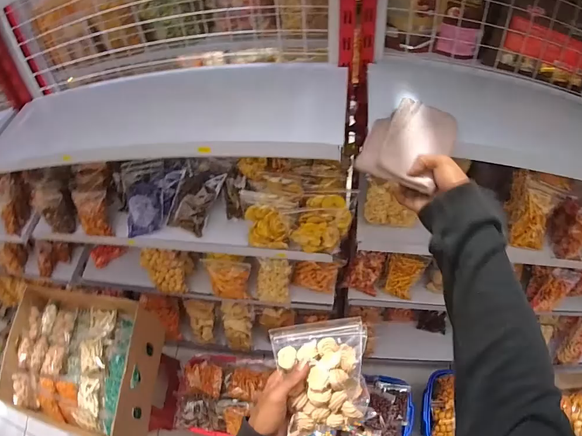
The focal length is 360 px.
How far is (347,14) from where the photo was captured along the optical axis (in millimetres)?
613

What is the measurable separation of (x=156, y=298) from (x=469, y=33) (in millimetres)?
1359

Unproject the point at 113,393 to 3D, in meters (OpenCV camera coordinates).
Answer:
(-0.507, 0.470, 0.829)

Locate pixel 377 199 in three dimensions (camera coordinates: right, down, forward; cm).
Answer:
(18.8, -4.4, 77.5)

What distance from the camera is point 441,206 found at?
41.3cm

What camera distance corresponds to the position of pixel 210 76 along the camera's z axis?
30.70 inches

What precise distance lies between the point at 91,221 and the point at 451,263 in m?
0.82

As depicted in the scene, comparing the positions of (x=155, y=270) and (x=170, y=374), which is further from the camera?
(x=170, y=374)

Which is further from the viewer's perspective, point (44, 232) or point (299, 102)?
point (44, 232)

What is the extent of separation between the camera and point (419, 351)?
1.38m

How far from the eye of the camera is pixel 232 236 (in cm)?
81.4

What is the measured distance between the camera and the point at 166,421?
127.8 centimetres

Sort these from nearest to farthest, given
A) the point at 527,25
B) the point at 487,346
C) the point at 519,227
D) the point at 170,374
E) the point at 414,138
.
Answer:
the point at 487,346
the point at 414,138
the point at 527,25
the point at 519,227
the point at 170,374

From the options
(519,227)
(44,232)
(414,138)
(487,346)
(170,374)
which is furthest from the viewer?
(170,374)

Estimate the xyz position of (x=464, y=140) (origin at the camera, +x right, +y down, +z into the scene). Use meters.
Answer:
(0.394, -0.190, 0.751)

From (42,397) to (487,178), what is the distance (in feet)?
4.85

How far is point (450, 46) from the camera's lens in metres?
0.69

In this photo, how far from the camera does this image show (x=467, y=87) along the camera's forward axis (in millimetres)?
714

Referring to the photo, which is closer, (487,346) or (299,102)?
(487,346)

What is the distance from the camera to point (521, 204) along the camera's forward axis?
28.20 inches

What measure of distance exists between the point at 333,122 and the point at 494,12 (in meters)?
0.46

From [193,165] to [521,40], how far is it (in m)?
0.83

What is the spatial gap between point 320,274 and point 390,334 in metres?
0.56
